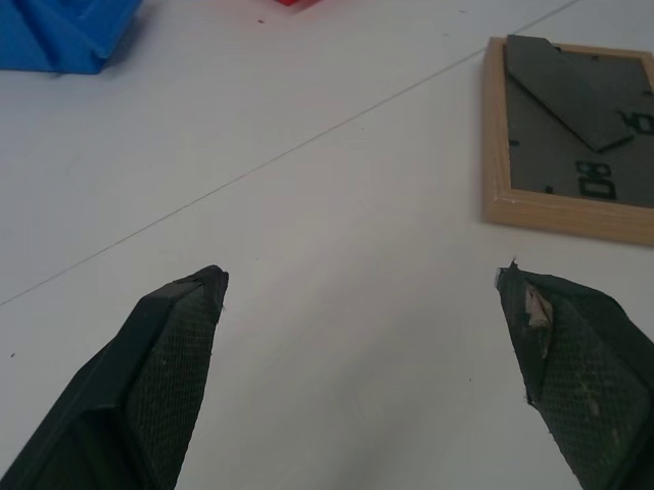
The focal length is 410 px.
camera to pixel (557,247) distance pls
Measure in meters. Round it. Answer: It's about 0.21 meters away.
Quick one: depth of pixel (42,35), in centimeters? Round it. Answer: The depth is 28 centimeters.
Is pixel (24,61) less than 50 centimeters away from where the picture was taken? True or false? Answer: true
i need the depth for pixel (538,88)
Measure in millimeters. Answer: Its depth is about 249 millimeters.
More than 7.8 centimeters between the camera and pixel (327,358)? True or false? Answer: true
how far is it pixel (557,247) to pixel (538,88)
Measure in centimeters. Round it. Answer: About 11 centimeters apart.
